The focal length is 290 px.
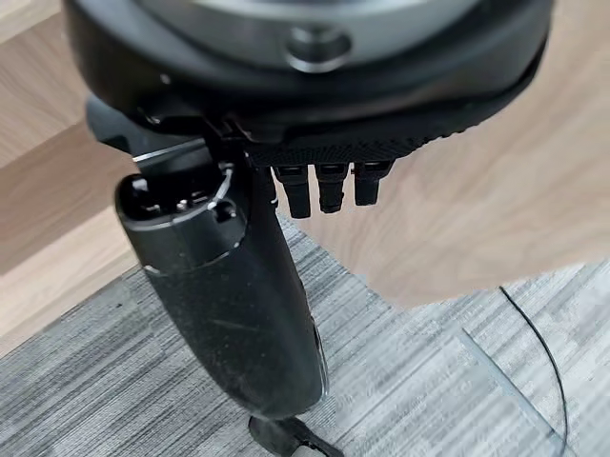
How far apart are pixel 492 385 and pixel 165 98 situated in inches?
26.21

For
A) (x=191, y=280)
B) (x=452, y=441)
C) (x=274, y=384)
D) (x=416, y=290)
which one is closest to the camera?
(x=191, y=280)

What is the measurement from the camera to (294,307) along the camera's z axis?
81 millimetres

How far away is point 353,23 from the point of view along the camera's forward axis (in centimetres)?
3.8

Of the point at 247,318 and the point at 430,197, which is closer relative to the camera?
the point at 247,318

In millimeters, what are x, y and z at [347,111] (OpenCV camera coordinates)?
(8, -22, 51)

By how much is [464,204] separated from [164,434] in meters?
0.594

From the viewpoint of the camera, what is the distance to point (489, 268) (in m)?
0.233

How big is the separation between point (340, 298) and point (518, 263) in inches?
15.15

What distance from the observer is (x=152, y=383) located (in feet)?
1.730

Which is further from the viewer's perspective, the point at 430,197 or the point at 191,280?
the point at 430,197

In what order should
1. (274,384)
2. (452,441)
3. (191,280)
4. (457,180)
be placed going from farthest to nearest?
(452,441) → (457,180) → (274,384) → (191,280)

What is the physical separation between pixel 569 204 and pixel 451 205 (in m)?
0.070

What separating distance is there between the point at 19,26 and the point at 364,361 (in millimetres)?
603

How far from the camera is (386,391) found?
0.523m

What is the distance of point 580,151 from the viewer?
128 millimetres

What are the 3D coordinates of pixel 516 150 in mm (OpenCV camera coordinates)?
(110, -45, 151)

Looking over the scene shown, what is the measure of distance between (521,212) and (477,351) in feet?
1.547

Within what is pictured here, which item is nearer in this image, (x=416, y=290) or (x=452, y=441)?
(x=416, y=290)

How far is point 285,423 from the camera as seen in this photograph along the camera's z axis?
50.4 cm

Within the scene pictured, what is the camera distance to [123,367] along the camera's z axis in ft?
1.753

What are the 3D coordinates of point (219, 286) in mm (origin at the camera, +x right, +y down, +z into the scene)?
(-19, 11, 64)

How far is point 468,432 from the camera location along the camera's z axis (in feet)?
1.655
